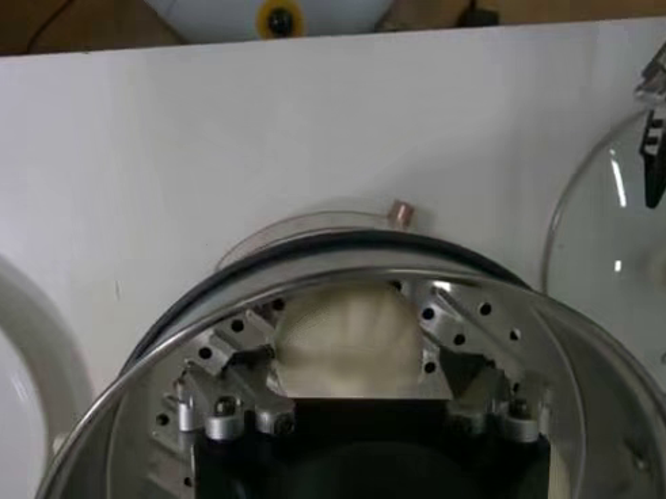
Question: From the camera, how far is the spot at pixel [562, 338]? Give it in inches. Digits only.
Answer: 10.4

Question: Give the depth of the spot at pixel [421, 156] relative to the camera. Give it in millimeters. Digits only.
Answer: 373

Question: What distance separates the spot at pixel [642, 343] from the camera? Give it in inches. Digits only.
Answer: 16.7

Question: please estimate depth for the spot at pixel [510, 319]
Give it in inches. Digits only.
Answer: 10.5

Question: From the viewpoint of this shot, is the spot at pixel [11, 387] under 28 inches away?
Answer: yes

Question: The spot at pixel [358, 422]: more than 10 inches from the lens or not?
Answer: no

